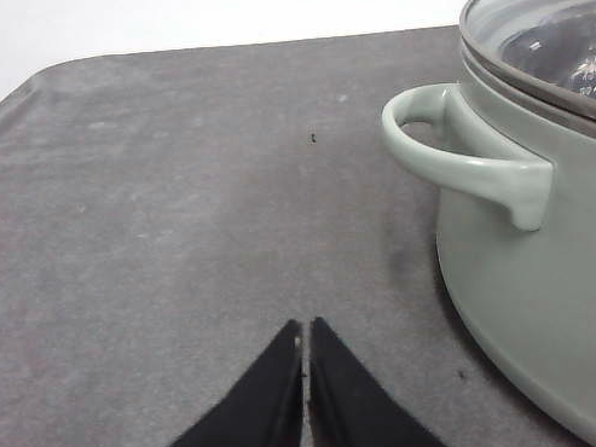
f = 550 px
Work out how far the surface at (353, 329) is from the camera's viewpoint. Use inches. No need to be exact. Around 11 inches.
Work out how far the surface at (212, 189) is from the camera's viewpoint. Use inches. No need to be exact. Around 17 inches.
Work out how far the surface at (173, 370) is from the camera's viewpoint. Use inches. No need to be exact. Around 11 inches.
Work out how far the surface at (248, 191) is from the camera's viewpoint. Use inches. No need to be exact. Around 16 inches.
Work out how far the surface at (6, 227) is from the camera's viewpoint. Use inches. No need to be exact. Around 16 inches.
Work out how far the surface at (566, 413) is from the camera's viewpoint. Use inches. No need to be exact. Around 8 inches.
